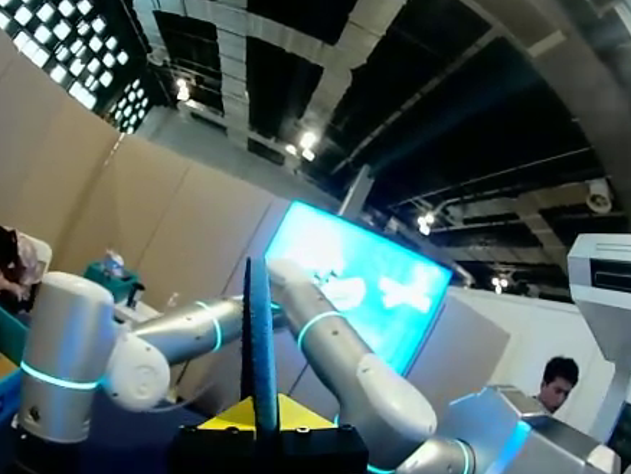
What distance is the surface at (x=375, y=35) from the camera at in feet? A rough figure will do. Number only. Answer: 13
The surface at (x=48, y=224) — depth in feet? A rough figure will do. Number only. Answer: 6
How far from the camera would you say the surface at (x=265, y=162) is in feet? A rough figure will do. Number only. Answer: 28
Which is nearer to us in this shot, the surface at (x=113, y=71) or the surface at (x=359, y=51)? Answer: surface at (x=359, y=51)
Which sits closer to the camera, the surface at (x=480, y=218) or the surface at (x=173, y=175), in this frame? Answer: surface at (x=173, y=175)
